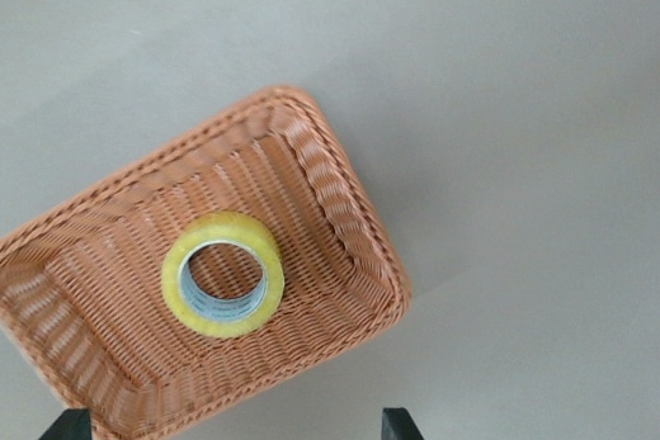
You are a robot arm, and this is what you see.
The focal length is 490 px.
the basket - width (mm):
241
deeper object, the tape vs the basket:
tape
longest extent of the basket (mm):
338
